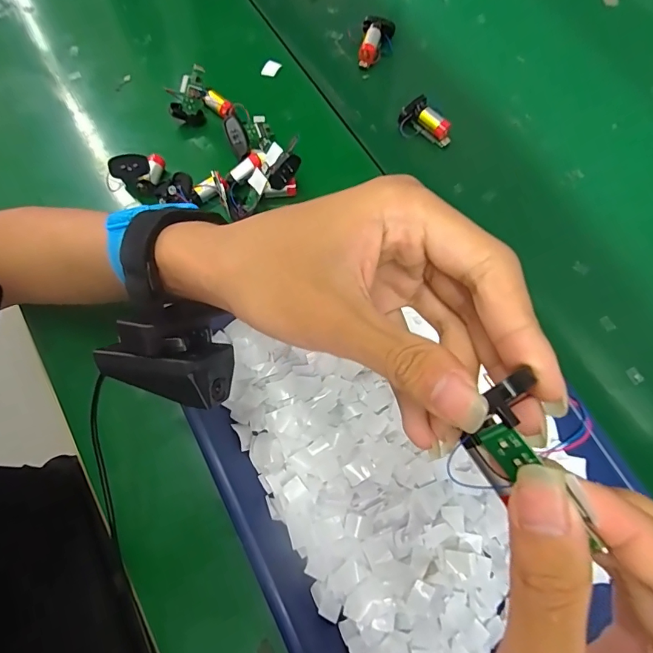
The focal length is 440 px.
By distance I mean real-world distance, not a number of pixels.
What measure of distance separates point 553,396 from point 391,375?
0.049 m

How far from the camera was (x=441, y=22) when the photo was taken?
1.558 feet

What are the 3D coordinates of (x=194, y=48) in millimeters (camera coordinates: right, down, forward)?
(-138, -288, 457)

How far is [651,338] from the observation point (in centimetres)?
37.2

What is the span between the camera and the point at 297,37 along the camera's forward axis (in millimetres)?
472

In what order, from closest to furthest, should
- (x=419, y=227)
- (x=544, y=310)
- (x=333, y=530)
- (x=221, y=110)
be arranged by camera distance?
(x=419, y=227) < (x=333, y=530) < (x=544, y=310) < (x=221, y=110)

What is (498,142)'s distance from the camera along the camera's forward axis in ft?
1.410

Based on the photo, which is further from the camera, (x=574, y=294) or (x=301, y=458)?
(x=574, y=294)

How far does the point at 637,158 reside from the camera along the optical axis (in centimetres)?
41.9

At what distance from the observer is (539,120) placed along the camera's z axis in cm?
43.9

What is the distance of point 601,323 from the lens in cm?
37.5

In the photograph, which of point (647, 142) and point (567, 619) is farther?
point (647, 142)

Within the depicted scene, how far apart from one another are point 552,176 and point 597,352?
16.7 cm

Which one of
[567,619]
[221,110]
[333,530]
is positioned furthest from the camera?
[221,110]

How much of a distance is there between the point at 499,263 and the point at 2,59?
0.556 meters

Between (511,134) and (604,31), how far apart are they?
0.167 metres

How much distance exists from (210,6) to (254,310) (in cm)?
49.1

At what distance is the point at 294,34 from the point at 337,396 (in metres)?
0.394

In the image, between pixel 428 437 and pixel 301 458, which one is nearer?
pixel 428 437

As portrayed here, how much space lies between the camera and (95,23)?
47.9 cm

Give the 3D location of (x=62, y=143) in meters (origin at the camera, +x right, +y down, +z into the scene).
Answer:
(-0.267, -0.184, 0.435)

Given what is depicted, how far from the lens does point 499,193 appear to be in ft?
1.357

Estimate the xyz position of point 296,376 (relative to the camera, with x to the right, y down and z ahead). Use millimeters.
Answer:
(-23, 39, 336)
